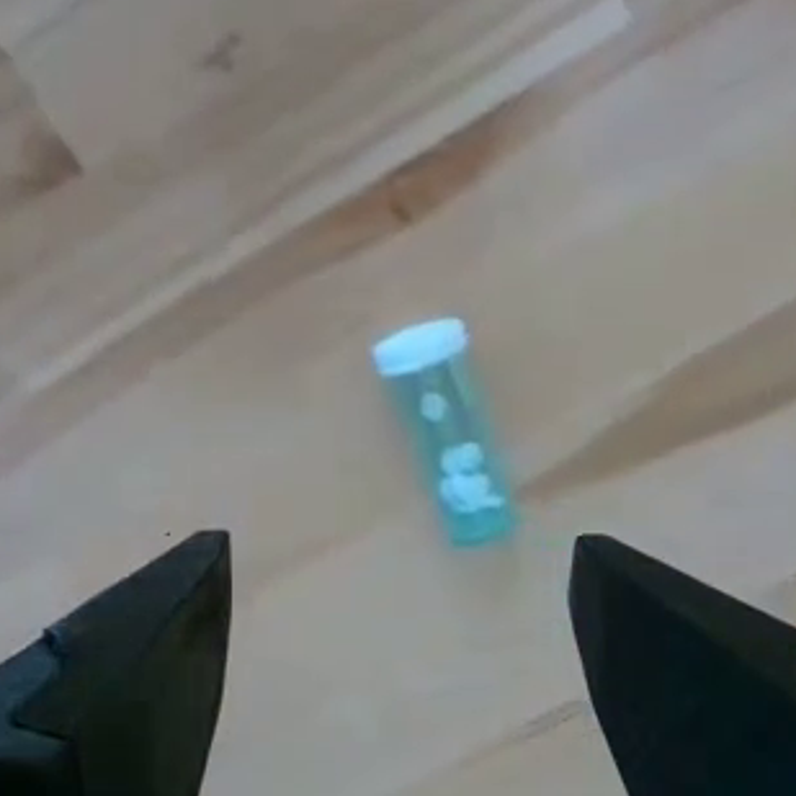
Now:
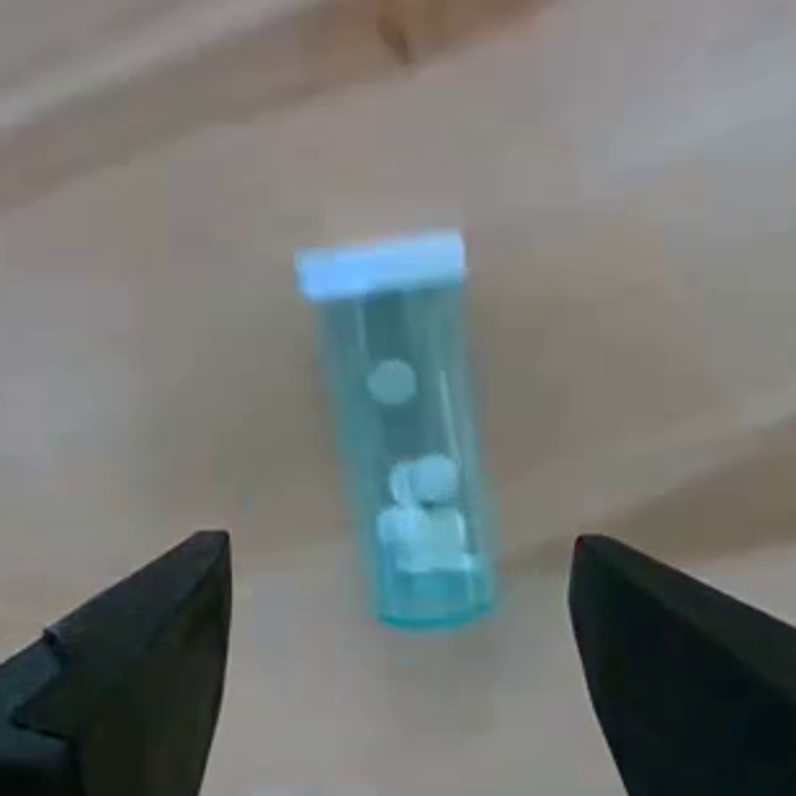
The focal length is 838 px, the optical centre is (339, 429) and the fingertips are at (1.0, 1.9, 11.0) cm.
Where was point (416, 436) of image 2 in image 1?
[453, 435]
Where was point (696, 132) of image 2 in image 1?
[585, 228]
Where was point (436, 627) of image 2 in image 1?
[484, 542]
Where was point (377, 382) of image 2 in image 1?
[424, 408]
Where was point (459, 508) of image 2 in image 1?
[485, 471]
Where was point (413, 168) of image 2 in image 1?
[425, 281]
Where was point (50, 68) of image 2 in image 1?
[197, 260]
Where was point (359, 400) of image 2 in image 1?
[416, 420]
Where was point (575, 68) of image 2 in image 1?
[509, 207]
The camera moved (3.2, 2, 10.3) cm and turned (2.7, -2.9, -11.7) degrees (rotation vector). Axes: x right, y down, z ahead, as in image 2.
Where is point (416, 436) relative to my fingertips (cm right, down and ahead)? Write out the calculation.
In image 1: (453, 435)
Lens distortion: small
Without the rotation = (453, 435) rotated by (-2.7, 2.9, 11.7) degrees = (489, 502)
Disparity in x = 489 − 416 = 73 px
Pixels from centre = 489 − 339 = 150 px
Depth = (focal length × move right − pixels from centre × move ahead) / disparity = (838 × 3.2 − 150 × 10.3) / 73 = (2681.6 − 1545) / 73 = 1136.6 / 73 = 15.6 cm
Right of the camera = (x − centre x) × depth / focal length = (416 − 339) × 15.6 / 838 = 1.4 cm
Down from the camera = (y − centre y) × depth / focal length = (436 − 429) × 15.6 / 838 = 0.1 cm
Offset = (right, down, depth) − fingertips = (1.4, 0.1, 15.6) − (1.0, 1.9, 11.0) = (0.4, -1.8, 4.6) cm
Between the fingers? no
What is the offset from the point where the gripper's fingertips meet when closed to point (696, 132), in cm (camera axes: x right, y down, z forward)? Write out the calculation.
In image 1: (585, 228)
Lens distortion: small
Without the rotation = (585, 228) rotated by (-2.7, 2.9, 11.7) degrees = (661, 325)
Disparity in y = 325 − 132 = 193 px
Pixels from centre = 325 − 429 = -104 px
Depth = (focal length × move down − pixels from centre × move ahead) / disparity = (838 × 2 − (-104) × 10.3) / 193 = (1676 − (-1071.2)) / 193 = 2747.2 / 193 = 14.2 cm
Right of the camera = (x − centre x) × depth / focal length = (696 − 339) × 14.2 / 838 = 6.0 cm
Down from the camera = (y − centre y) × depth / focal length = (132 − 429) × 14.2 / 838 = -5.0 cm
Offset = (right, down, depth) − fingertips = (6.0, -5.0, 14.2) − (1.0, 1.9, 11.0) = (5.0, -6.9, 3.2) cm
Between the fingers? no
